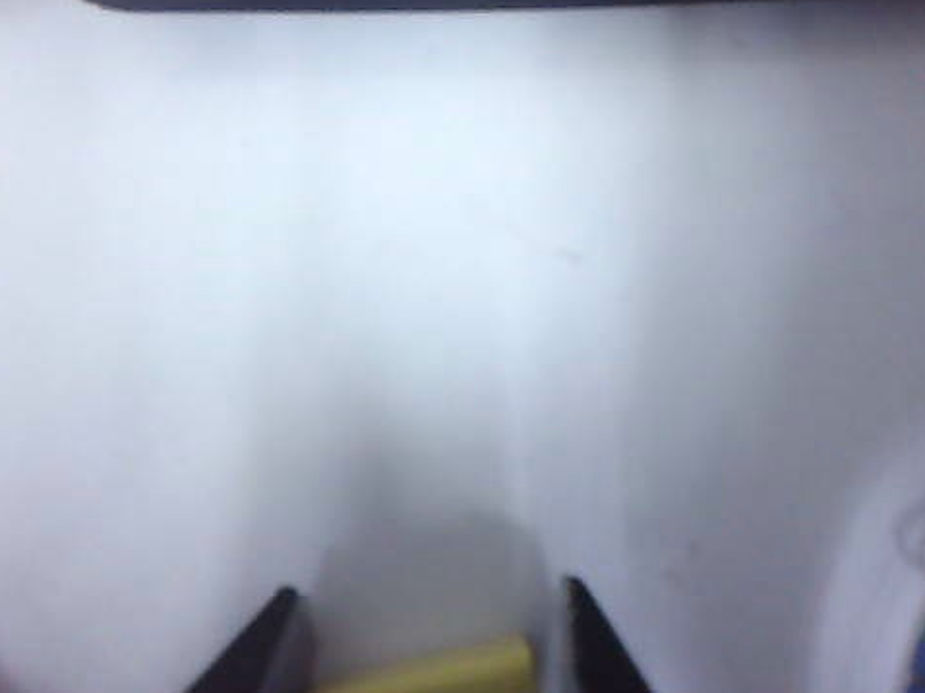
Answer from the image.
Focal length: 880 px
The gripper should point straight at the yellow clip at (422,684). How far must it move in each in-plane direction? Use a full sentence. To aim the arm at the yellow clip at (422,684), jog it 2 mm left and 9 mm down.
